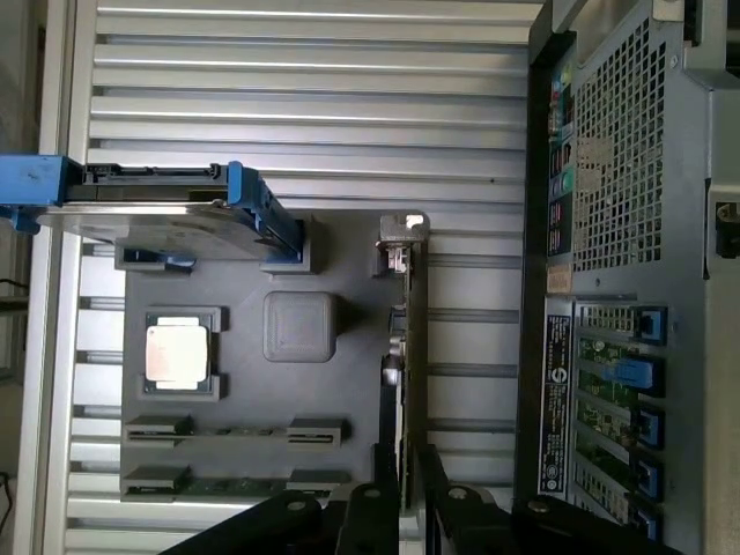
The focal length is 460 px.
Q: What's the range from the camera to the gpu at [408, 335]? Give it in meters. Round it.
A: Depth: 0.25 m.
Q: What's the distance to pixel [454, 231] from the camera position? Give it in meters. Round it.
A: 0.33 m, roughly.
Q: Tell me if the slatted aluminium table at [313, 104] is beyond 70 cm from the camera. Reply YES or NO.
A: NO
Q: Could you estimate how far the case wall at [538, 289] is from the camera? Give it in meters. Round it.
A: Around 0.31 m.
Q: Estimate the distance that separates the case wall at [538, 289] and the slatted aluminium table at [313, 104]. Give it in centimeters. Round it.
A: 21 cm or so.
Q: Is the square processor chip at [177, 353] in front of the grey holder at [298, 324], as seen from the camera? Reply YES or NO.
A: NO
